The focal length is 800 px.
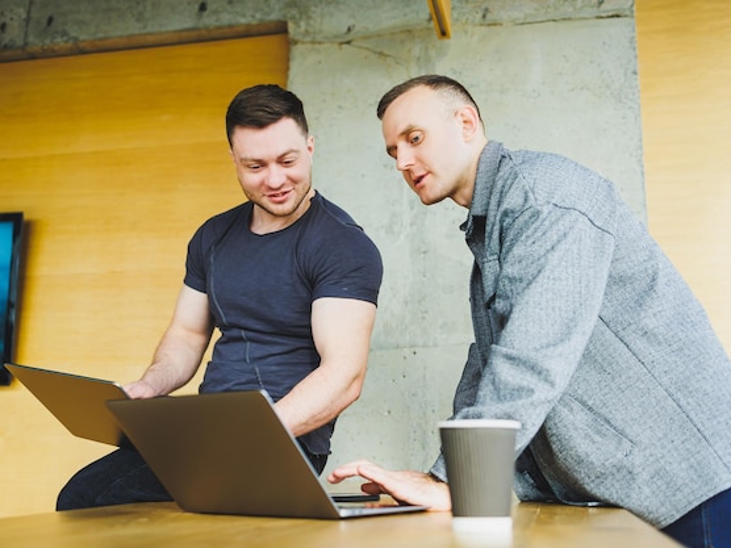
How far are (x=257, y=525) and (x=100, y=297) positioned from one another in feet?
7.98

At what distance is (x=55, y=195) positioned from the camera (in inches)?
130

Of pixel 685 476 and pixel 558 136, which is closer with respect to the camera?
pixel 685 476

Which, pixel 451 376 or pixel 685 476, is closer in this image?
pixel 685 476

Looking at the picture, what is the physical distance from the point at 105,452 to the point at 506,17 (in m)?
2.11

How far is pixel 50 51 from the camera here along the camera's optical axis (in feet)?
11.1

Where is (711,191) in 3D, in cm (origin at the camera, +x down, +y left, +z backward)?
(-27, -111, -254)

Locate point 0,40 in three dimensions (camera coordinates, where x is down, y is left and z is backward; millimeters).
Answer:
(-979, 1526, -3366)

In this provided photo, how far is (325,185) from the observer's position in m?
2.70

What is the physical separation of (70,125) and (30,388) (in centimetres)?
212

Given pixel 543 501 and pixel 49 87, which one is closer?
pixel 543 501

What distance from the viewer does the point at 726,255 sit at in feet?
8.19

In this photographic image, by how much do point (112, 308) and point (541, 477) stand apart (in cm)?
228

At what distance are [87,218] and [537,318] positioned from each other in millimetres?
2572

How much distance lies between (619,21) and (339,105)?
97 centimetres

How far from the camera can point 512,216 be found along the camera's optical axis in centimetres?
122

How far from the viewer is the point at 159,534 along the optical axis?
2.72 ft

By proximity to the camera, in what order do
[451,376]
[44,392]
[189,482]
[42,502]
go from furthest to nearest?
[42,502] → [451,376] → [44,392] → [189,482]

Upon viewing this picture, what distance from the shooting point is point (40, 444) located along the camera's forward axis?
3.07 metres

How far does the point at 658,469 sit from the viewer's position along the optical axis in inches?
43.9

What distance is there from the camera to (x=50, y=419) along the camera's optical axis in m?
3.08

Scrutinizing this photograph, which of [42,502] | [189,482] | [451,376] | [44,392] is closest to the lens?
[189,482]

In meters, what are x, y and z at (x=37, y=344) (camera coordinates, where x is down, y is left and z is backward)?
(0.28, 1.29, -3.17)
